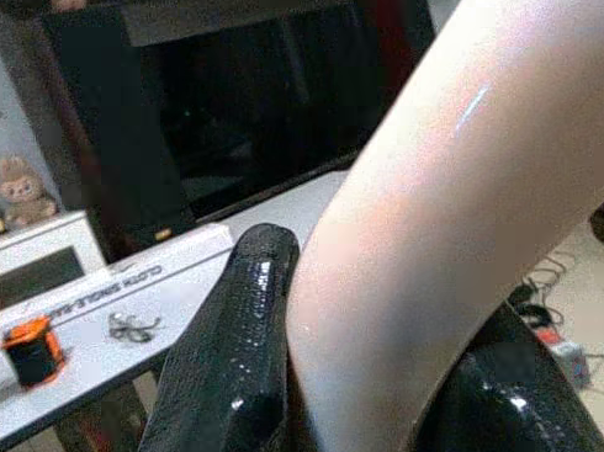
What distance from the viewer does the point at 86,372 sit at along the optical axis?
2.542ft

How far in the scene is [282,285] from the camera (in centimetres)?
7.1

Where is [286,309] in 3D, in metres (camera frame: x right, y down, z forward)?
(-0.002, 0.011, 0.068)

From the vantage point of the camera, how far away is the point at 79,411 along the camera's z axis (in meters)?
0.705

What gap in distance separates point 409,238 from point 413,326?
0.034 feet

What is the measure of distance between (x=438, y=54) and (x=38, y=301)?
1.141 m

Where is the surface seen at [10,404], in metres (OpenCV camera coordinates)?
(-0.426, 0.260, 0.741)

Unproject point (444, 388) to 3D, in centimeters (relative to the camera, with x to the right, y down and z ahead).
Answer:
(1.8, 2.0, 6.4)

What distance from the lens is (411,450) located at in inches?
2.64

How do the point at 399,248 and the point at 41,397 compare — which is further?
the point at 41,397

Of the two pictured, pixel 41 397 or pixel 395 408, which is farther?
pixel 41 397

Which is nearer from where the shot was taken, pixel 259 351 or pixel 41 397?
pixel 259 351

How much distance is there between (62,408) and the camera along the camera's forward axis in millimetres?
703

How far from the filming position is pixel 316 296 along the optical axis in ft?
0.209

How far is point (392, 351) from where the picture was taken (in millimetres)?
60

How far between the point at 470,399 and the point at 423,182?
0.086 feet

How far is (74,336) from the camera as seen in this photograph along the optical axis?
911 mm

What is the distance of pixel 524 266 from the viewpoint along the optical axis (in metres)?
0.059

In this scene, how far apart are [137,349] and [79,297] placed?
283mm

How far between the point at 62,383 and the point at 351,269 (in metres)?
0.828

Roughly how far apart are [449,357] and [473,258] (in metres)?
0.013
